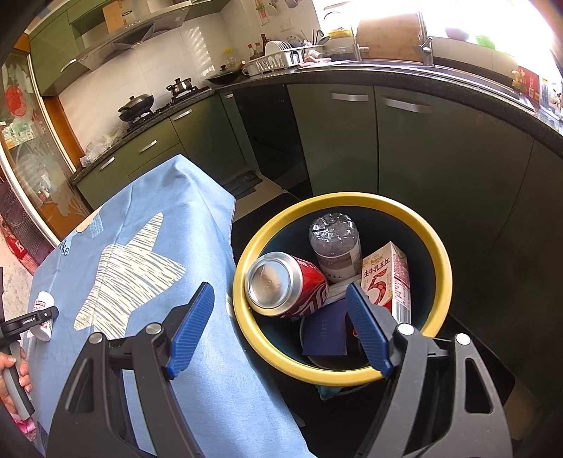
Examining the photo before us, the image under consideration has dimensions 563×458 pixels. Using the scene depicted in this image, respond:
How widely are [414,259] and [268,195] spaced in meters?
1.304

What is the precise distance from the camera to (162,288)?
0.187m

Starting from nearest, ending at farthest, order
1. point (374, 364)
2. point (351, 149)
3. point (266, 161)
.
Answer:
point (374, 364) → point (351, 149) → point (266, 161)

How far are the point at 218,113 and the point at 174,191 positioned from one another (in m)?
1.360

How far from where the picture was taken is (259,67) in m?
1.118

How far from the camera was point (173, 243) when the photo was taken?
0.233 meters

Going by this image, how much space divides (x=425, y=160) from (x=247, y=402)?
1.861 feet

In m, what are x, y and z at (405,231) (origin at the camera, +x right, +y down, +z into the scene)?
(0.156, 0.001, 0.235)

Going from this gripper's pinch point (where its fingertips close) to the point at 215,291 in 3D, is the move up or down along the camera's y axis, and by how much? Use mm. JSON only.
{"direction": "down", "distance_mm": 23}

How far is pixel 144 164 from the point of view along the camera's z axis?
1.297m

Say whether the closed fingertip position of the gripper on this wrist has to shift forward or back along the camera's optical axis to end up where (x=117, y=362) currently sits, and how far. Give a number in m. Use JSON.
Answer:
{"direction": "back", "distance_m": 0.076}

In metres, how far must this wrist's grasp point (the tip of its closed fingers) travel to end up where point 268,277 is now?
0.078

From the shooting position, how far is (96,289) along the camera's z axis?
0.212 metres

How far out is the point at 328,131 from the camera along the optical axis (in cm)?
68.4

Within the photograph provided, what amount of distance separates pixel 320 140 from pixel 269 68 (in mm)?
761

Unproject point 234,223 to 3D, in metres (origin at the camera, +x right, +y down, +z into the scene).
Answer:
(-0.286, -0.041, 1.370)

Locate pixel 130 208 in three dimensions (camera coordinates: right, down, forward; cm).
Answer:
(-28.2, -4.1, 33.8)

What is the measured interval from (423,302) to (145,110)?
1.893m

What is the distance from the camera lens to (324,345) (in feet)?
0.833

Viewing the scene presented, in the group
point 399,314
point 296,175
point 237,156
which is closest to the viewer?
point 399,314

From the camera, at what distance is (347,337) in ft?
0.768

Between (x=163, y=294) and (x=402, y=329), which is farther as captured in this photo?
(x=163, y=294)

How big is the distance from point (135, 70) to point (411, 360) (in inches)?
89.05

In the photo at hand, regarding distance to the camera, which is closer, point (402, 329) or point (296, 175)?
point (402, 329)

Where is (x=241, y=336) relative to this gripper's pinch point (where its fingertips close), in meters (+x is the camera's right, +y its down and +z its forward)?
(-0.037, 0.065, 0.058)

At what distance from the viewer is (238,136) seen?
4.985ft

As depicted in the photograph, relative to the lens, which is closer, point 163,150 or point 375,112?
point 375,112
